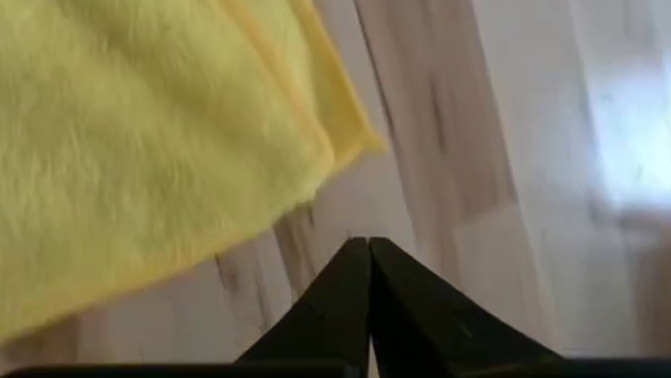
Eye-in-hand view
What's the distance between the spot at (238, 252) and the spot at (637, 263)? I need it in cm. Just the number.

16.0

Give me the range from the camera to the spot at (19, 217). I need it in cm. Just the number.

12.0

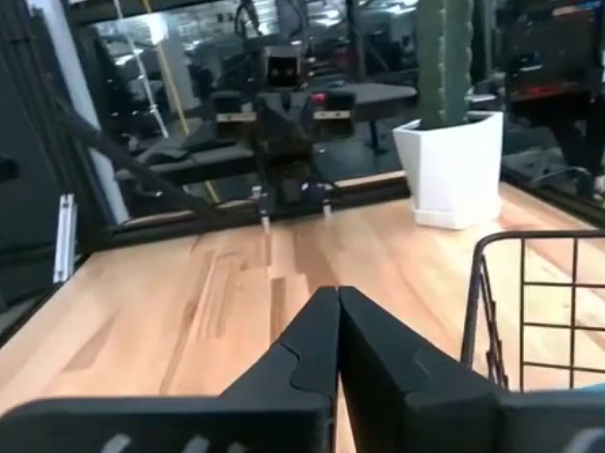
What's the distance between the spot at (138, 43) and the spot at (164, 87)? I need it in cm. Just the number.

38.7

Give me the range from the camera to the spot at (539, 288). I need it in cm. Just the number.

44.0

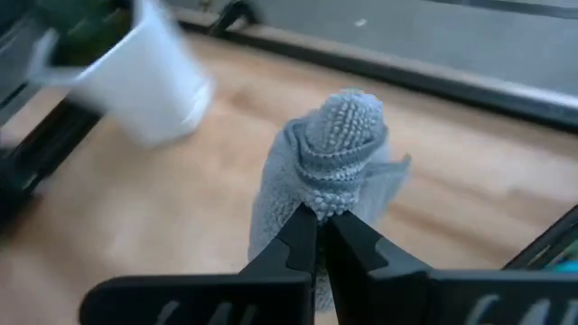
What's the distance between the spot at (153, 218) and the spot at (463, 266)? I need it in cm. Just the number.

32.2

Give me the range from the camera to the spot at (153, 218). I need it in cm. Just the number.

33.9

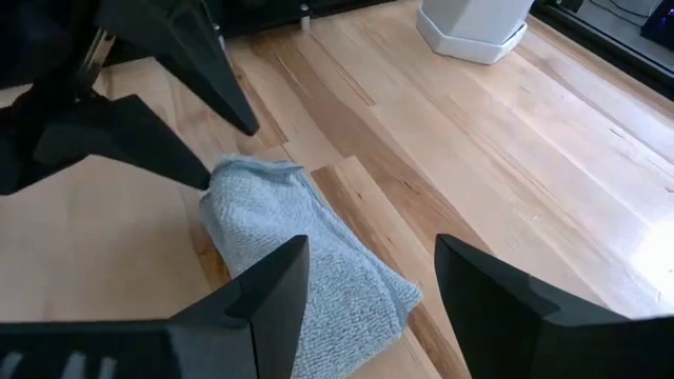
What's the distance between the spot at (324, 63) and the spot at (383, 224)? I need it in cm. Just the number.

21.0

Give me the range from the camera to the spot at (383, 224). I need it in cm. Just the number.

26.0

